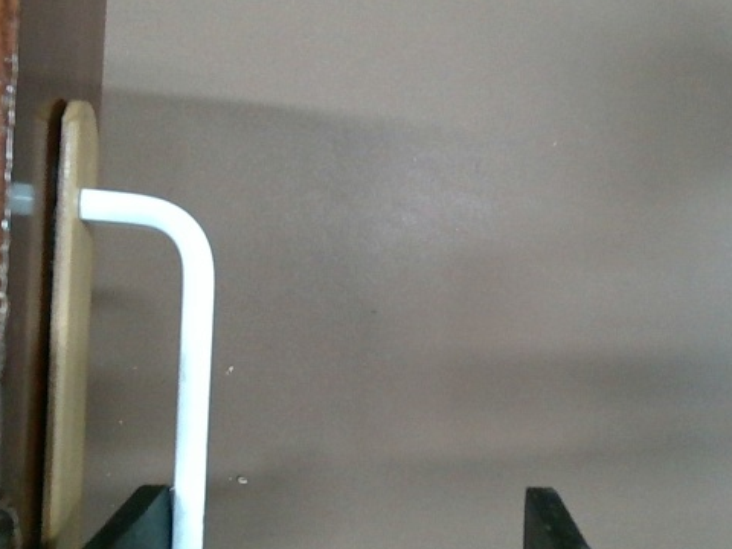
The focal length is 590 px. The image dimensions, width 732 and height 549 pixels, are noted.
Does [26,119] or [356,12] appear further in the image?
[356,12]

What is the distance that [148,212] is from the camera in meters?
0.144

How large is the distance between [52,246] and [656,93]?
12.92 inches

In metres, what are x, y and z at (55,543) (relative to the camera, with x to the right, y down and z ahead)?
(-0.074, 0.064, 0.139)

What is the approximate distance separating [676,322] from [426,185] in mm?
169

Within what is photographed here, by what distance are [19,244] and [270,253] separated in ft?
0.569

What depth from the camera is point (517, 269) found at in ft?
1.046

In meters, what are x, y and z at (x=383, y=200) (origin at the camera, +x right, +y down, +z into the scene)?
(0.009, -0.038, 0.306)

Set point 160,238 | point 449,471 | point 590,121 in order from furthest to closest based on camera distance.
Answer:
point 590,121
point 449,471
point 160,238

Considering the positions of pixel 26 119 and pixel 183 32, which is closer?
pixel 26 119

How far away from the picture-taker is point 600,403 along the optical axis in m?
0.325

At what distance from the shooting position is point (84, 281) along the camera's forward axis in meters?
0.151

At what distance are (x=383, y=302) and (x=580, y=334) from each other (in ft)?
0.374

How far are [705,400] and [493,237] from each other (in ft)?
0.539

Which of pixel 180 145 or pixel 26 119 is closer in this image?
pixel 26 119

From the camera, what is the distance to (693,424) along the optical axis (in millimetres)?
336

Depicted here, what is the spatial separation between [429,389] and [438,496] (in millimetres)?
57

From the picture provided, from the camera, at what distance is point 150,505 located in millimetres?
138

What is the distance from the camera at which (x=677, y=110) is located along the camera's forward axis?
1.122ft

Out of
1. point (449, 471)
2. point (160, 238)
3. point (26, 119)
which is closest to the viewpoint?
point (26, 119)

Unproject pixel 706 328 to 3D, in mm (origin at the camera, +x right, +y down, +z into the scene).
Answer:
(202, 32, 341)

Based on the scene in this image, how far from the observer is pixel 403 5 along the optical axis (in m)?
0.313

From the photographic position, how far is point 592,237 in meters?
0.328
